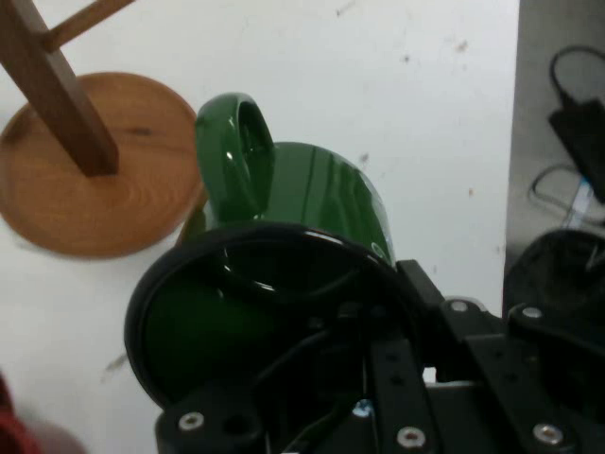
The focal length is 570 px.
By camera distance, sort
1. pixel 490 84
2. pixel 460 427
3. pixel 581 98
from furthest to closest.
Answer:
pixel 581 98, pixel 490 84, pixel 460 427

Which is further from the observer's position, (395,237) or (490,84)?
(490,84)

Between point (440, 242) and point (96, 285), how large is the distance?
229 millimetres

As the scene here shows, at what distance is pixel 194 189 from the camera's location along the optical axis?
39.2 centimetres

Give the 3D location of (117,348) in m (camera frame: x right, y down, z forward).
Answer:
(-0.115, 0.076, 0.357)

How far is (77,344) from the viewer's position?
0.357 m

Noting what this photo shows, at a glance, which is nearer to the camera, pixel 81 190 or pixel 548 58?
pixel 81 190

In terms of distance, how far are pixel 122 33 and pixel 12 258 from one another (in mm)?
201

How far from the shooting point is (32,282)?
1.231ft

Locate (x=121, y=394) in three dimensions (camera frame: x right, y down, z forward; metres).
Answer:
(-0.109, 0.101, 0.346)

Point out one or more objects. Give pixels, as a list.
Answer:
- mug [283,247]

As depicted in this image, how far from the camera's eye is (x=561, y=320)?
0.144 meters

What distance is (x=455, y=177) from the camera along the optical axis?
411 mm

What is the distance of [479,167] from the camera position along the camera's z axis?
0.414m

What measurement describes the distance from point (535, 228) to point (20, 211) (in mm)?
838

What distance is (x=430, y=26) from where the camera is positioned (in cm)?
47.5

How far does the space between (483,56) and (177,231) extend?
0.278 metres

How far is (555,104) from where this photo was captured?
1082mm
